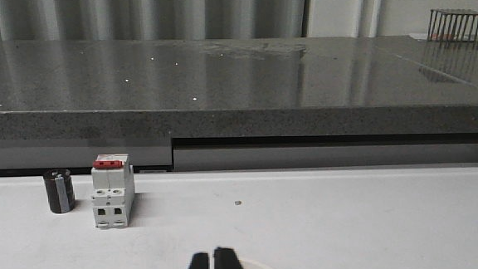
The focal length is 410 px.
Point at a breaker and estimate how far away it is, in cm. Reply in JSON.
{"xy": [114, 183], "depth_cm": 45.5}
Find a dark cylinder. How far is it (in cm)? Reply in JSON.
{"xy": [58, 183], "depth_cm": 47.6}
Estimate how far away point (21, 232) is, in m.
0.458
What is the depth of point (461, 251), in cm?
42.0
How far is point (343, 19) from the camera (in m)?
1.108
